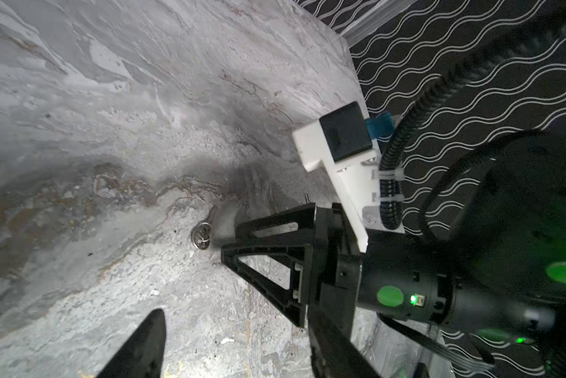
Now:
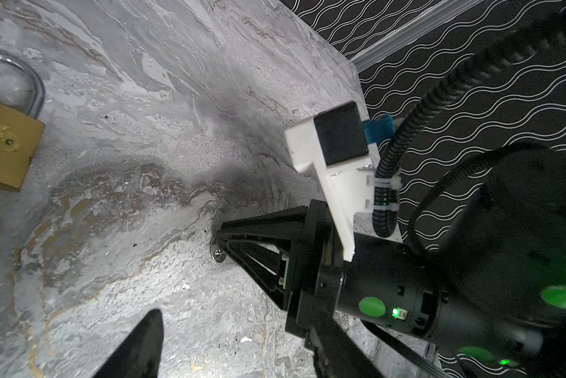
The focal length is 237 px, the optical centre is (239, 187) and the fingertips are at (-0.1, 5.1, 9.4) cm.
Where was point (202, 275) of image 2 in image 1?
[174, 278]
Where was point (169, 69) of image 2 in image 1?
[125, 57]
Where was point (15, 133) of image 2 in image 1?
out of view
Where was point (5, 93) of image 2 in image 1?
out of view
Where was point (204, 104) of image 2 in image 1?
[170, 93]
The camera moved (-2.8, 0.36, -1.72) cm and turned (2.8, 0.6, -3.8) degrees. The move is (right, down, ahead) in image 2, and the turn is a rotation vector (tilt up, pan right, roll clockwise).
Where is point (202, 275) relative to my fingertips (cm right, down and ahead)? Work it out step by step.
In image 1: (174, 278)
Lens distortion: small
Corrected for the turn = (174, 278) rotated by (-2.8, -0.6, 3.8) degrees = (164, 287)
Parallax in x = 164 - 202 = -38 px
Pixels from centre = 164 - 239 = -75 px
Depth = (focal length * move right - pixels from centre * move ahead) / parallax = (237 * (-2.8) - (-75) * (-1.72)) / (-38) = (-663.6 - 129) / (-38) = -792.6 / (-38) = 20.9 cm
Right of the camera ~ -3.2 cm
Down from the camera ~ 7.3 cm
Offset = (right, down, depth) - fingertips = (-3.2, 7.3, 20.9) - (-0.1, 5.1, 9.4) = (-3.1, 2.2, 11.5) cm
Between the fingers? no
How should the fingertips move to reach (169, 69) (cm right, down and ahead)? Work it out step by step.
In image 1: (125, 57)
Lens distortion: small
Corrected for the turn = (125, 57) rotated by (-2.8, -0.6, 3.8) degrees = (133, 64)
Parallax in x = 133 - 169 = -36 px
Pixels from centre = 133 - 239 = -106 px
Depth = (focal length * move right - pixels from centre * move ahead) / parallax = (237 * (-2.8) - (-106) * (-1.72)) / (-36) = (-663.6 - 182.32) / (-36) = -845.92 / (-36) = 23.5 cm
Right of the camera ~ -6.9 cm
Down from the camera ~ -10.8 cm
Offset = (right, down, depth) - fingertips = (-6.9, -10.8, 23.5) - (-0.1, 5.1, 9.4) = (-6.8, -15.9, 14.1) cm
Between the fingers? no
